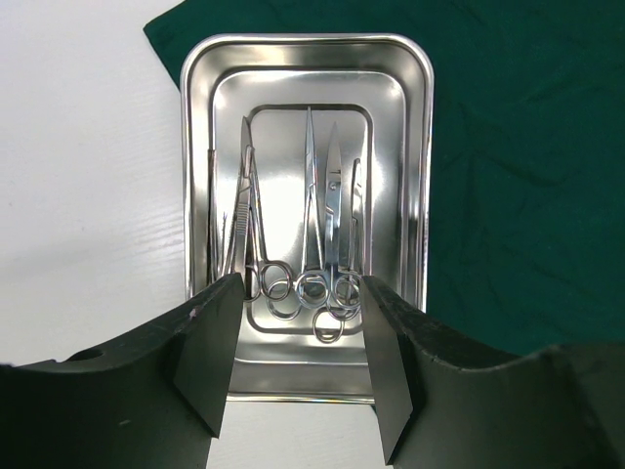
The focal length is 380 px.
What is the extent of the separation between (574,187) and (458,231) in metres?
0.092

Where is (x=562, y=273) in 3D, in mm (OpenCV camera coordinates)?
(188, 25, 289)

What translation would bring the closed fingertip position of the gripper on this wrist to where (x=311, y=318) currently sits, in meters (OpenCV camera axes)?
(0.003, 0.044, 0.147)

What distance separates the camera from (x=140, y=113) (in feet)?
0.935

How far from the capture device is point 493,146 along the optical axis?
0.281m

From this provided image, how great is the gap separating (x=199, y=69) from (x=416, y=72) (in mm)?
142

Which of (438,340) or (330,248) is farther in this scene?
(330,248)

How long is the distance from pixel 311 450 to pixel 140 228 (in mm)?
224

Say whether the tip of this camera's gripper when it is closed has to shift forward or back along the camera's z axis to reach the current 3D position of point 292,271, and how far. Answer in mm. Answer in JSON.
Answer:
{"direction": "forward", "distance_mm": 143}

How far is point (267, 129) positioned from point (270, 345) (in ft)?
0.543

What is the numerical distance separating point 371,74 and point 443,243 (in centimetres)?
13.6

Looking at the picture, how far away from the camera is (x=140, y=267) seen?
0.971 feet

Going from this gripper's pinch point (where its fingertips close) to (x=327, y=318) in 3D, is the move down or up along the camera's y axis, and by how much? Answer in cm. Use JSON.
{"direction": "down", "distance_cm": 4.4}

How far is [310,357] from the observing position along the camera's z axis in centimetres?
29.9

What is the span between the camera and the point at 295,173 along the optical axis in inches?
11.28

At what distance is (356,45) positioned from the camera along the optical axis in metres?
0.248

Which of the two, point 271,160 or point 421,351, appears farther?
point 271,160

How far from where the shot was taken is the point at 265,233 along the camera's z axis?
0.954 ft

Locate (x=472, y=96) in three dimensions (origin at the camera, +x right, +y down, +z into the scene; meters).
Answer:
(0.115, -0.105, 0.277)

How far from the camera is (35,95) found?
285 millimetres

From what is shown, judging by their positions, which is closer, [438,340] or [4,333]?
[438,340]

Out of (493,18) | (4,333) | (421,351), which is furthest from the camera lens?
(4,333)

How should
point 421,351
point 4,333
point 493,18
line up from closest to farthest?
point 421,351 → point 493,18 → point 4,333

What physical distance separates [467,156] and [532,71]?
7.6 centimetres

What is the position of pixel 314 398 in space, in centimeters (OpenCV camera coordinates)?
(0.0, 10.7, 25.7)

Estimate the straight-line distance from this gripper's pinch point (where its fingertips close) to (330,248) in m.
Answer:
0.139

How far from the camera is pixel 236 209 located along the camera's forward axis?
0.941ft
